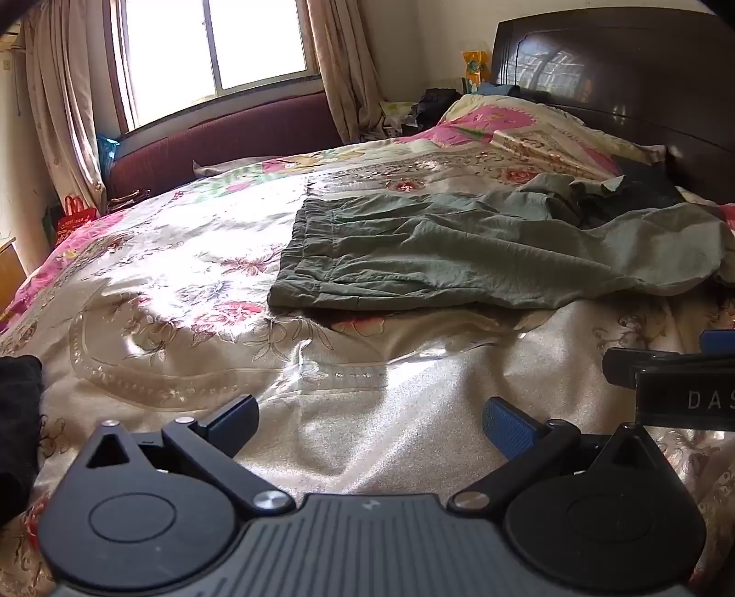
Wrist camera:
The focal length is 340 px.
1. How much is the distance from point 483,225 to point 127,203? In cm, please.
198.7 cm
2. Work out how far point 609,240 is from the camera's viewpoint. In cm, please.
36.0 cm
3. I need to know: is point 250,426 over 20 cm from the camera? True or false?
false
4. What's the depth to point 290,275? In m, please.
0.381 m
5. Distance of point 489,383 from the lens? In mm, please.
218 mm
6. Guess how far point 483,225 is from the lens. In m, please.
0.399 m
